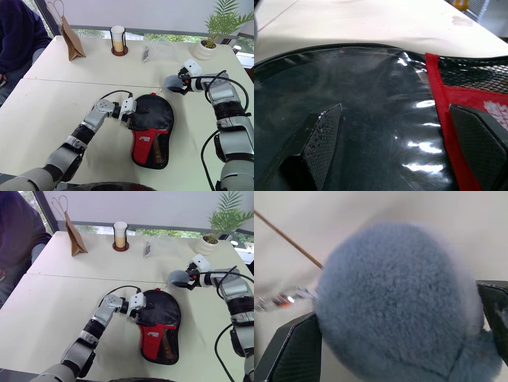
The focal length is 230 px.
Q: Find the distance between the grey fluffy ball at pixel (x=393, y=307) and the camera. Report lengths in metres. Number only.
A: 0.078
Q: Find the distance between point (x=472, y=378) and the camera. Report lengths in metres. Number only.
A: 0.074
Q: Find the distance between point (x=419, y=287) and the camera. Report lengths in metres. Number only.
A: 0.077
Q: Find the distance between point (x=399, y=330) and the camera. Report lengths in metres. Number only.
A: 0.077
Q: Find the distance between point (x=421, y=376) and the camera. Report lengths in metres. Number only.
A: 0.076
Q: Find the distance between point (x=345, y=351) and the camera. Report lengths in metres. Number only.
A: 0.083
